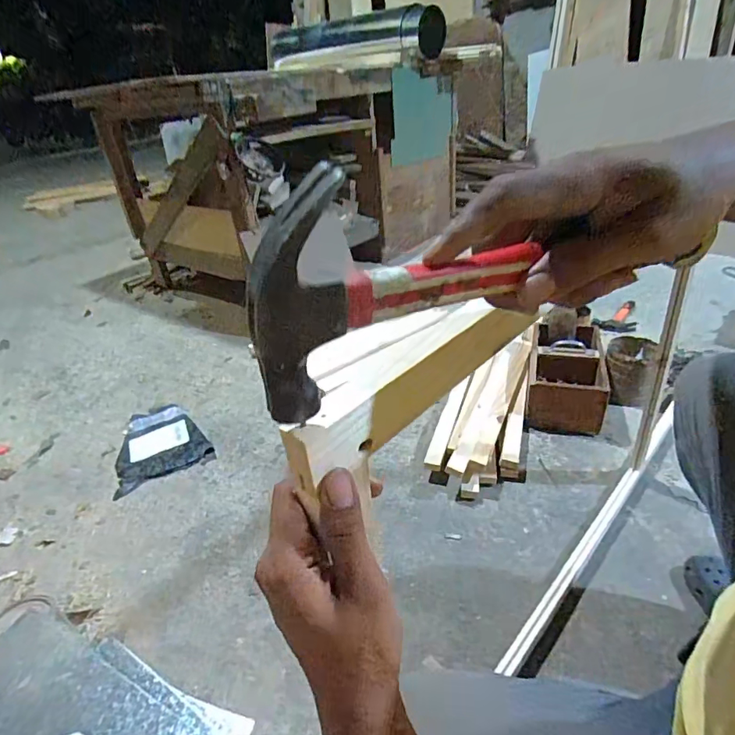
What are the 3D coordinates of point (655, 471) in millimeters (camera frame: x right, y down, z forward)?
(646, 234, 1074)

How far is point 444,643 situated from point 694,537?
1.729ft

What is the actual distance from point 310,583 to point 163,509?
996mm

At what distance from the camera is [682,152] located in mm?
219

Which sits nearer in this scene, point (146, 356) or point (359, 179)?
point (146, 356)

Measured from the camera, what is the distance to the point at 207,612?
0.86 metres

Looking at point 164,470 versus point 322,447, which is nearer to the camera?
point 322,447

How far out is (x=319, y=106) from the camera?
5.932ft

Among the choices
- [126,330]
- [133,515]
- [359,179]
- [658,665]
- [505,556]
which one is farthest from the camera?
[359,179]

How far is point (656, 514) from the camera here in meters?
0.96

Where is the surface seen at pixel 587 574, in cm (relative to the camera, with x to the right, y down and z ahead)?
(39.4, 37.2, 85.7)

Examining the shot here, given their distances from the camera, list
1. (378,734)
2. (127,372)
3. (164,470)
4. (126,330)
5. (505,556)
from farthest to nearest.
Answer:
(126,330)
(127,372)
(164,470)
(505,556)
(378,734)

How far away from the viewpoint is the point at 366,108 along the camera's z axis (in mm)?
2129

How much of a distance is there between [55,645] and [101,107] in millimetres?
2147

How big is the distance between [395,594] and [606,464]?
57.4 cm

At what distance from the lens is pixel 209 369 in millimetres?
1633

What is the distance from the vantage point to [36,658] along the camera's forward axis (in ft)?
2.08

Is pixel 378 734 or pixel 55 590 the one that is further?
pixel 55 590

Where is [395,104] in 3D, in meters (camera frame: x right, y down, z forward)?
(0.133, -1.256, 2.287)

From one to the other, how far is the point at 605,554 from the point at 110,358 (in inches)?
67.93

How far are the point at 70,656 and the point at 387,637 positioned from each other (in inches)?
24.14

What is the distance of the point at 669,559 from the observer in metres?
0.88

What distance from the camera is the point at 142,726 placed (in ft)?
1.80
